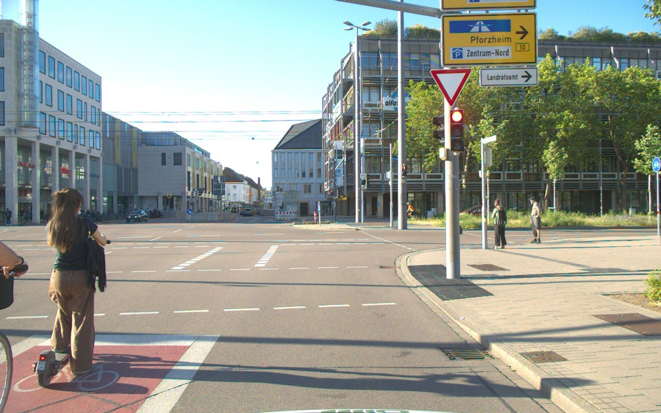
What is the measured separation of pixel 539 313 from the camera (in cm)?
745

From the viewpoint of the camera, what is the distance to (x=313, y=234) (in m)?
25.5

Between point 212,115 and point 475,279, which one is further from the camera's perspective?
point 212,115

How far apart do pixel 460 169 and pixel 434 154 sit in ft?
26.9

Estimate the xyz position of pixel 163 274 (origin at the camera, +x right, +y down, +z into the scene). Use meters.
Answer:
(-3.67, 1.44, 11.84)

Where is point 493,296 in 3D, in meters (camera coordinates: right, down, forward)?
(2.51, 1.42, 8.87)

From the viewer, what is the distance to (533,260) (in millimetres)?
14127

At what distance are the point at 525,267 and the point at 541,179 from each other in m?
59.7

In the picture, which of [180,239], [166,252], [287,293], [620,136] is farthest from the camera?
[620,136]

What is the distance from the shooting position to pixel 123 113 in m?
33.0

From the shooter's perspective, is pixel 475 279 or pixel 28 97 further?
pixel 28 97

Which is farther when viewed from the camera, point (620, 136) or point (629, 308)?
point (620, 136)

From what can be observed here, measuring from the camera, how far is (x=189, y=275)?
11.7m

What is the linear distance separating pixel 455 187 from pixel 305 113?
1484 inches

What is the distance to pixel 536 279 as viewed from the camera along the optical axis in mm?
10667

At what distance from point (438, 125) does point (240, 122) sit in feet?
96.1

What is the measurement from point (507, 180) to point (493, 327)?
64842mm

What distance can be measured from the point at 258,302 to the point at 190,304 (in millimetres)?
1025

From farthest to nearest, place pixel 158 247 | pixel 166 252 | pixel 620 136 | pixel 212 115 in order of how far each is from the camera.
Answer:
pixel 620 136
pixel 212 115
pixel 158 247
pixel 166 252

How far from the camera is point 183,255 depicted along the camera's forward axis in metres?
16.7

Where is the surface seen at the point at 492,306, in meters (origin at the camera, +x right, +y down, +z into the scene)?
(2.27, 1.43, 8.05)

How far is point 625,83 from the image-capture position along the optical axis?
5772 cm

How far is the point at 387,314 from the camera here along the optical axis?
7724 millimetres
